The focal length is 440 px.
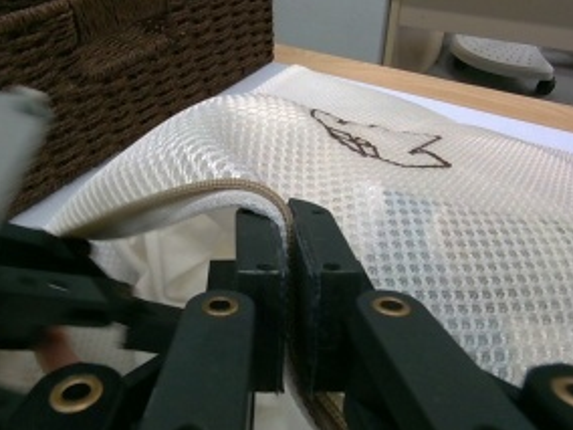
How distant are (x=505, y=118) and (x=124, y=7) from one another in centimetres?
30.3

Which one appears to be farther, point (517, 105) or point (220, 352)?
point (517, 105)

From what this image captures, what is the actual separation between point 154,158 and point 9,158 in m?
0.04

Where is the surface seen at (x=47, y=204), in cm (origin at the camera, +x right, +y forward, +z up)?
(-16.5, 28.7, 0.7)

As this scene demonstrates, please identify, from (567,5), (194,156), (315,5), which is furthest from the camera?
(315,5)

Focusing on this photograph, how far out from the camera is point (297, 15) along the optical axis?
1.47 meters

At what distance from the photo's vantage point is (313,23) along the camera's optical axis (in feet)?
4.80

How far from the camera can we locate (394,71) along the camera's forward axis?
46.7cm

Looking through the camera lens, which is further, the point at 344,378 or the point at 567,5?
the point at 567,5

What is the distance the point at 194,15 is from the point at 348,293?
330 mm

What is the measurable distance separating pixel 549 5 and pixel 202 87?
3.761 feet

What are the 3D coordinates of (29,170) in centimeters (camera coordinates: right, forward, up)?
(-17.0, 27.3, 2.9)

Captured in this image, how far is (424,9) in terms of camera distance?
1.31m

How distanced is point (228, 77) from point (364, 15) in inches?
44.10

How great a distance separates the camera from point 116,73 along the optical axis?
0.30 m

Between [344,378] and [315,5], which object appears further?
[315,5]

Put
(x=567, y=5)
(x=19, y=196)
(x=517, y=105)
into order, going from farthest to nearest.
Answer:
(x=567, y=5) > (x=517, y=105) > (x=19, y=196)

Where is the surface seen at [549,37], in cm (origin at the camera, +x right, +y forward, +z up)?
(68.0, 120.3, 46.3)

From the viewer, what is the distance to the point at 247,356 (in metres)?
0.06

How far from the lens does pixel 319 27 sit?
4.800 feet

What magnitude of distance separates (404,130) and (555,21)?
1.11m

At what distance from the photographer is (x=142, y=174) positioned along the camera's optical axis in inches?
5.19

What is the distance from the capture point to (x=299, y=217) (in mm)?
99
